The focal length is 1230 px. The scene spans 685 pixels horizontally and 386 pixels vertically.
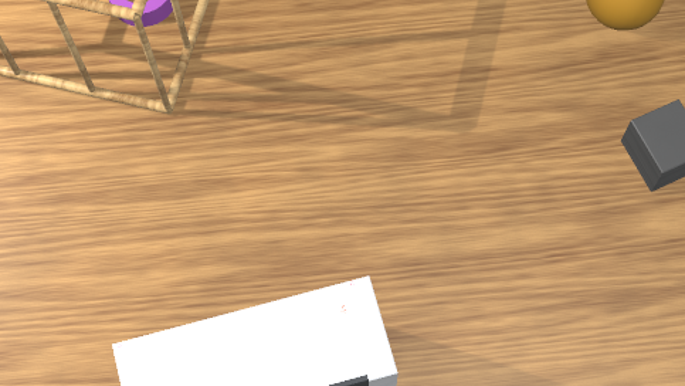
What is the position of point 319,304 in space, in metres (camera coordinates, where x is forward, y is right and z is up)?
(0.724, -0.013, -0.066)

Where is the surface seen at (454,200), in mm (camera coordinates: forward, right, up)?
(854, 78, -5)

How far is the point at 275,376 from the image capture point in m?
0.709

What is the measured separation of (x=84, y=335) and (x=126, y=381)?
12.4 cm

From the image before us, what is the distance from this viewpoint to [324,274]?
2.743ft

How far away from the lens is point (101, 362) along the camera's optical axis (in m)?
0.816

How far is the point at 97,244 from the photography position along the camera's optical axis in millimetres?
847

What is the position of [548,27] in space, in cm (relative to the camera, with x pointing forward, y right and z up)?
(90.2, 15.1, 12.1)

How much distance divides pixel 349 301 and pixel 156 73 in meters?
0.216

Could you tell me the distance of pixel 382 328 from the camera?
0.718 metres

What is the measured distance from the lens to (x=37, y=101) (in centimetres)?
88.7

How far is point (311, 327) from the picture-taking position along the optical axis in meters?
0.719

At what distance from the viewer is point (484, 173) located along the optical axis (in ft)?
2.825

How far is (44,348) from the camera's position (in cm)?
82.1
